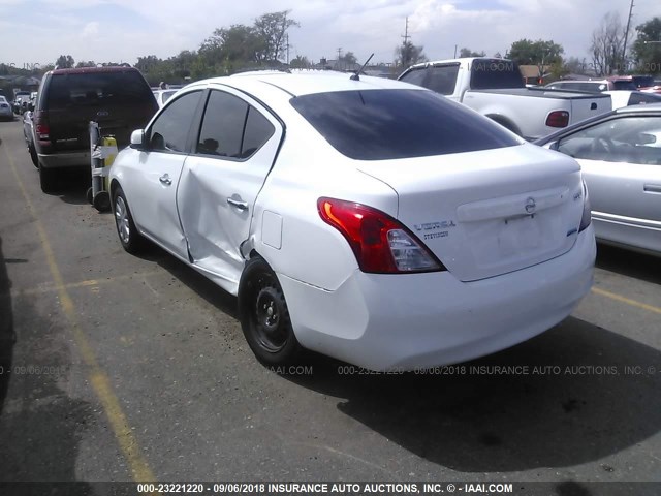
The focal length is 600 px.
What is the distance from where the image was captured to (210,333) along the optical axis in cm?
427

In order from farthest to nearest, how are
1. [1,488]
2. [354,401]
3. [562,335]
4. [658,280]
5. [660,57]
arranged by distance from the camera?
[660,57]
[658,280]
[562,335]
[354,401]
[1,488]

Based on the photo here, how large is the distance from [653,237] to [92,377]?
444 cm

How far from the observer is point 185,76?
23.4m

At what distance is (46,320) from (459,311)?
3.25 m

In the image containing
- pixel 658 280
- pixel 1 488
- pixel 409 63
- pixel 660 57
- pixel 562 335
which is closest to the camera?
pixel 1 488

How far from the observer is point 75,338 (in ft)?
13.9

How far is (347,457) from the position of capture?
2.89 metres

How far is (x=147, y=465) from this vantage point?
287cm

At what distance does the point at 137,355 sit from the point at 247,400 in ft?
3.22

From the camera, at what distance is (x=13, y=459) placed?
293 centimetres

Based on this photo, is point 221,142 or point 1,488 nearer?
point 1,488

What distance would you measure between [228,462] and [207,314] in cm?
185

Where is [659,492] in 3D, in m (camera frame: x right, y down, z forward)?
(1.42, 1.06, 2.61)

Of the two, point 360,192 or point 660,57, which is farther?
point 660,57

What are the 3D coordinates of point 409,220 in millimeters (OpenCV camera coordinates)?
(365, -127, 2785)

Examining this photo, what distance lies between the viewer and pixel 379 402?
11.0ft

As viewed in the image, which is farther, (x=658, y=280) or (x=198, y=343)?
(x=658, y=280)

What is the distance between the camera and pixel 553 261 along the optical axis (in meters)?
3.19

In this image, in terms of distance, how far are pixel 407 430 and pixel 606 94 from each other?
27.4ft

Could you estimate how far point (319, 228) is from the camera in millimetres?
2943

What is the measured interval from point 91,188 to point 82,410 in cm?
604

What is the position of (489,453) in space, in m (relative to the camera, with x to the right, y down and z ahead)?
(0.76, 0.98, 2.88)
